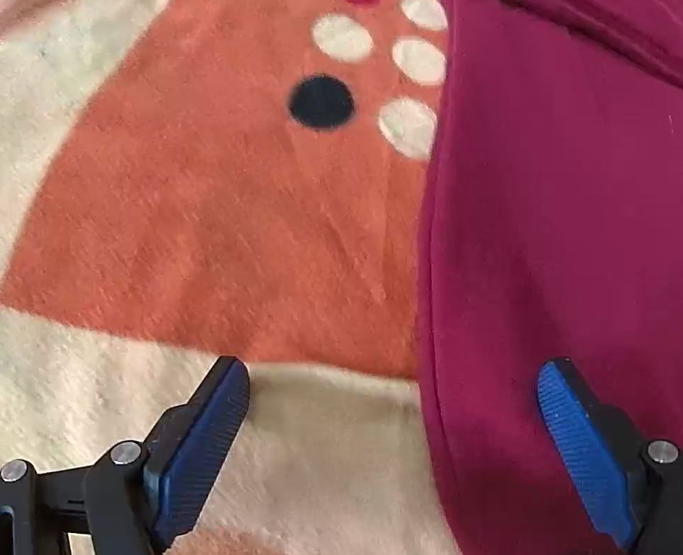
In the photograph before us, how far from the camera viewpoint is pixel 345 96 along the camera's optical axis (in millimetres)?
176

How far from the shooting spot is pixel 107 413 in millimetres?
111

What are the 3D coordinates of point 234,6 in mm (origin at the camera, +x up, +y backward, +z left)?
(129, -179, 56)

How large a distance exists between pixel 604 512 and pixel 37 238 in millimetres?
173

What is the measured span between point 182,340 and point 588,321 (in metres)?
0.144

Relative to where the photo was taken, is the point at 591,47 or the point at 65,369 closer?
the point at 65,369

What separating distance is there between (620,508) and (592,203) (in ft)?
0.500

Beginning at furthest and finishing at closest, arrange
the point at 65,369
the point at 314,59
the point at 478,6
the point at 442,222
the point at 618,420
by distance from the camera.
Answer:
the point at 478,6 → the point at 314,59 → the point at 442,222 → the point at 65,369 → the point at 618,420

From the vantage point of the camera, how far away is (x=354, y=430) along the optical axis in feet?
0.416

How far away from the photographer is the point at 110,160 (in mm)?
138

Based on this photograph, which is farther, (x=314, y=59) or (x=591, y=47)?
(x=591, y=47)

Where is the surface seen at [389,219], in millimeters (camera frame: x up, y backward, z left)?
(21, -156, -17)

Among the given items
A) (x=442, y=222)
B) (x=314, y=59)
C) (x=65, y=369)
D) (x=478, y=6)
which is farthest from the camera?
(x=478, y=6)

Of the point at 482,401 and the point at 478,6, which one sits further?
the point at 478,6

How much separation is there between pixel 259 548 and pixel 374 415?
2.15 inches

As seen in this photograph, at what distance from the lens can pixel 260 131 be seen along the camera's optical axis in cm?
15.8

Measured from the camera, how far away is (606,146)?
0.193 m

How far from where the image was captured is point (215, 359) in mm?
125

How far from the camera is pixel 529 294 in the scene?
5.83 inches

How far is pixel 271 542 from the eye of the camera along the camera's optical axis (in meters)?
0.108

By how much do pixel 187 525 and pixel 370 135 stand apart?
15.0 centimetres

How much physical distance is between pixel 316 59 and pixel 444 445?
0.166m

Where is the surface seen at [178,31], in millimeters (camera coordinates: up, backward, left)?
(108, -166, 78)
